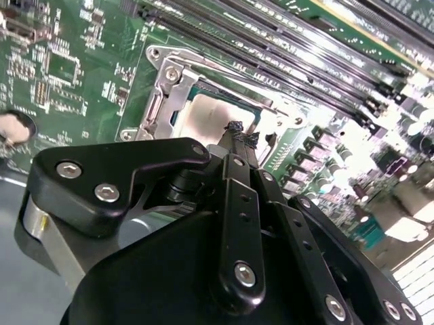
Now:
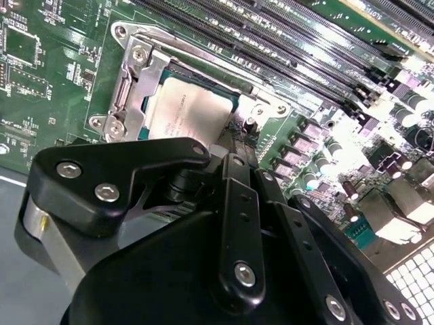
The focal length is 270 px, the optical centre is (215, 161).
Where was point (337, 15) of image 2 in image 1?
[351, 40]
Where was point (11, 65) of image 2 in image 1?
[51, 85]
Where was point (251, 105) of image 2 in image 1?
[271, 117]
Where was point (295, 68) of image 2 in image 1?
[311, 83]
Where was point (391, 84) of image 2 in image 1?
[398, 97]
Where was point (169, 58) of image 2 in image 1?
[197, 76]
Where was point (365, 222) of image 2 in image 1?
[374, 222]
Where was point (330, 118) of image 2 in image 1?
[342, 127]
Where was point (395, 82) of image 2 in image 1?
[402, 95]
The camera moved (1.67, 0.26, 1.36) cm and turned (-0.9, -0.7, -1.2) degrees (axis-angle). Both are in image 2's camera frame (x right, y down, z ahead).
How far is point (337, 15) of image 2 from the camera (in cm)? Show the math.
Same point in image 1: (351, 40)
Lens distortion: small
Without the rotation = (351, 40) rotated by (0.9, 0.7, 1.2) degrees = (359, 37)
Disparity in x = 359 - 337 = 22 px
Pixels from centre = 359 - 215 = 144 px
Depth = (focal length · move right - pixels from centre · move ahead) / disparity = (270 · 1.67 - 144 · 1.36) / 22 = (450.9 - 195.84) / 22 = 255.06 / 22 = 11.6 cm
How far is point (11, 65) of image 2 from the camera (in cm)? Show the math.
Same point in image 1: (51, 85)
Lens distortion: small
Without the rotation = (51, 85) rotated by (0.9, 0.7, 1.2) degrees = (56, 78)
Disparity in x = 56 - 11 = 45 px
Pixels from centre = 56 - 215 = -159 px
Depth = (focal length · move right - pixels from centre · move ahead) / disparity = (270 · 1.67 - (-159) · 1.36) / 45 = (450.9 - (-216.24)) / 45 = 667.14 / 45 = 14.8 cm
